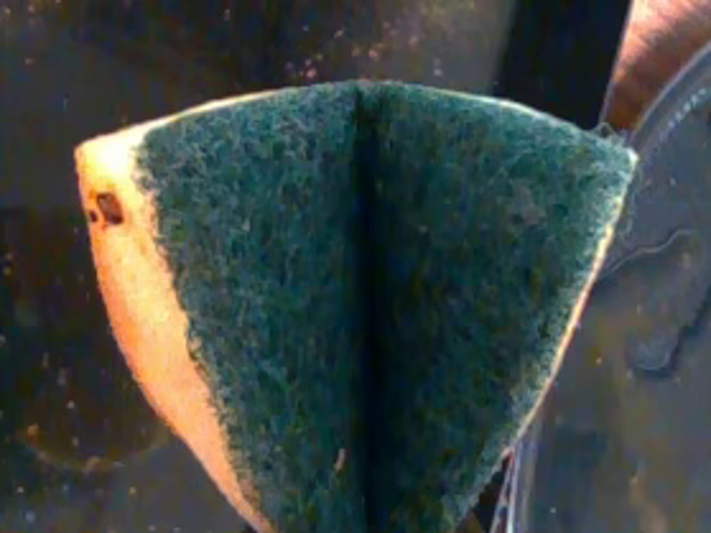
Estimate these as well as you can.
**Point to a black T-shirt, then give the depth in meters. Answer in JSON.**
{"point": null, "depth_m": null}

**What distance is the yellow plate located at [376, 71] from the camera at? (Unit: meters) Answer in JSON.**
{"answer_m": null}

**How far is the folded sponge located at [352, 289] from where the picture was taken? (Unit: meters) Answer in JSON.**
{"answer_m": 0.076}

